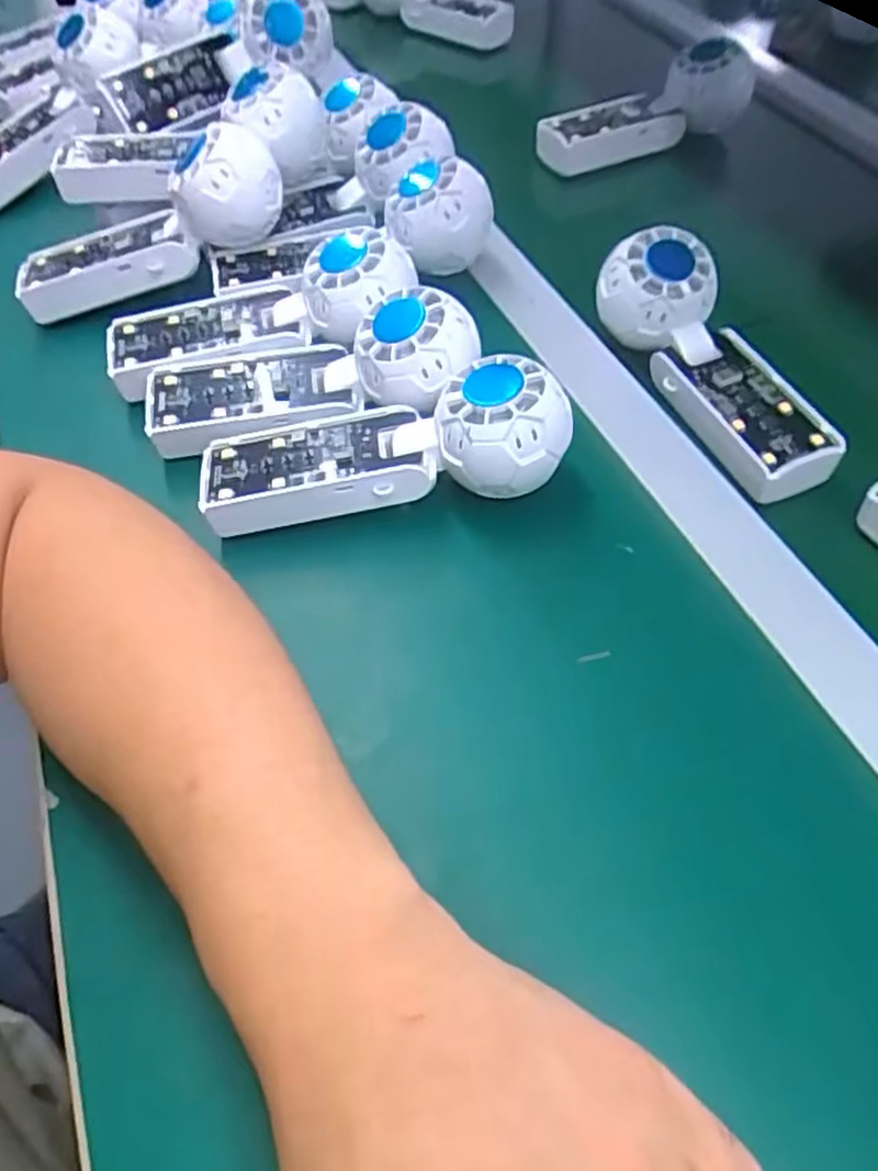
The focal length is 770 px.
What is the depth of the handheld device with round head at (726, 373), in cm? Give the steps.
Edge pixels: (621, 239), (802, 492)
Actual size ≈ 16.1 cm
Apparent size = √((802 − 621)² + (492 − 239)²) = 311 px
Depth = focal length × actual size / apparent size = 770 × 16.1 / 311 = 39.9 cm
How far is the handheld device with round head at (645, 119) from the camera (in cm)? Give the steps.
Edge pixels: (545, 167), (753, 61)
Actual size ≈ 17.7 cm
Apparent size = √((753 − 545)² + (167 − 61)²) = 233 px
Depth = focal length × actual size / apparent size = 770 × 17.7 / 233 = 58.5 cm
